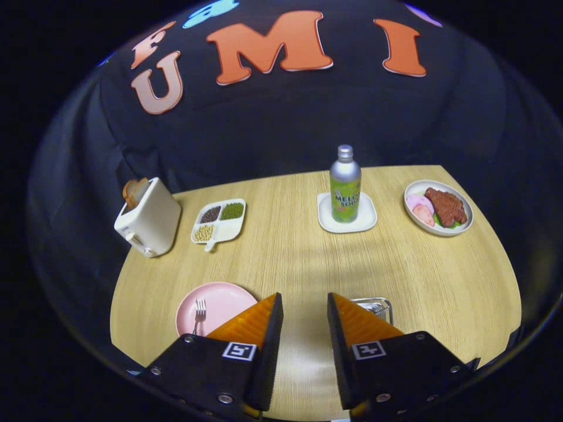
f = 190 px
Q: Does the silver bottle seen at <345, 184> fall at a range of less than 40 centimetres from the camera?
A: Yes
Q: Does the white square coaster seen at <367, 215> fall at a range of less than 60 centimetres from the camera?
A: Yes
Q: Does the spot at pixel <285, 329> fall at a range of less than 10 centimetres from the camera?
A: No
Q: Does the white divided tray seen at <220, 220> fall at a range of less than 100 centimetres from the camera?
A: Yes
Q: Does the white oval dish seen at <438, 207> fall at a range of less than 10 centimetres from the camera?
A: No
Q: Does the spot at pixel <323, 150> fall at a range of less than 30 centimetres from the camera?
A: No
